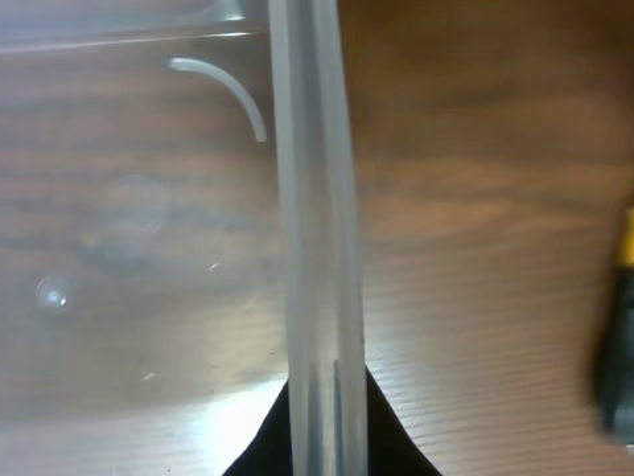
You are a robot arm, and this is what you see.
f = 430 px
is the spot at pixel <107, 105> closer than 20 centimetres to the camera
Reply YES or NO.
YES.
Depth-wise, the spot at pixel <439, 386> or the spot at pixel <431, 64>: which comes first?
The spot at pixel <431, 64>.
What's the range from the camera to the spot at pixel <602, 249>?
Around 17.2 centimetres.
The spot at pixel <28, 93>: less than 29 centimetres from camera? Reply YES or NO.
YES.
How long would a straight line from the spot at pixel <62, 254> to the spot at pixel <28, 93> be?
Around 5.9 centimetres.
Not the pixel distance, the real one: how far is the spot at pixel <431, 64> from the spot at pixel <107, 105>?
Around 11.8 centimetres.
